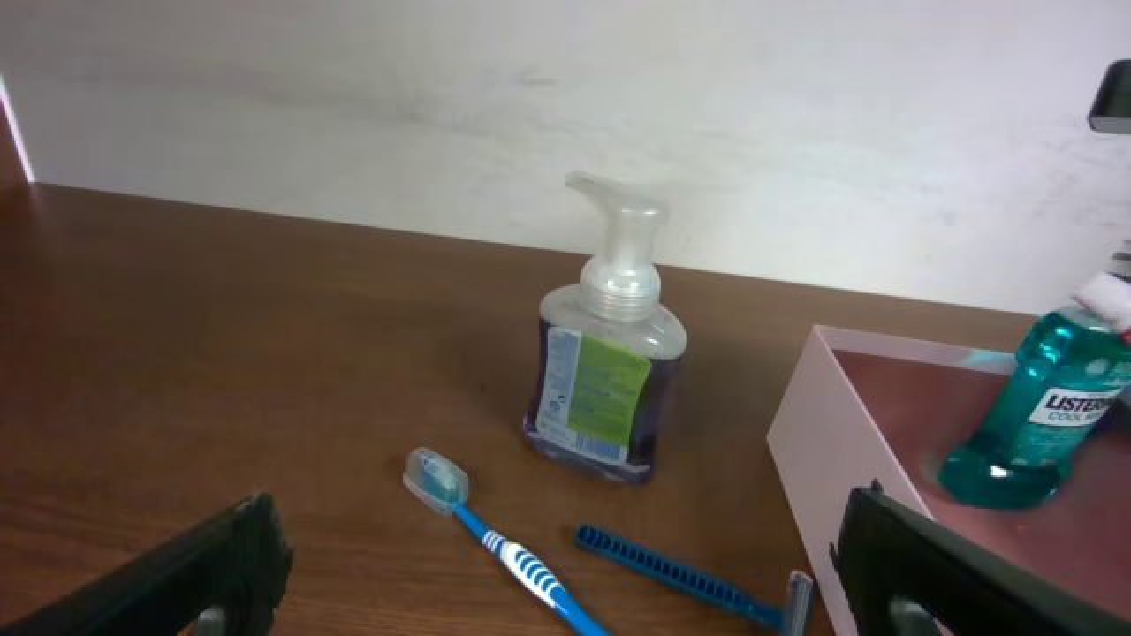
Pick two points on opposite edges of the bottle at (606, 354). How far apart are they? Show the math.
Physical size ≈ 16.2 cm
Opposite edges: (582, 468), (641, 193)
Size in the image = √((641 - 582)² + (468 - 193)²) = 281 px
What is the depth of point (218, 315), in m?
0.434
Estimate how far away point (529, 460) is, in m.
0.348
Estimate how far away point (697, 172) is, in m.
0.586
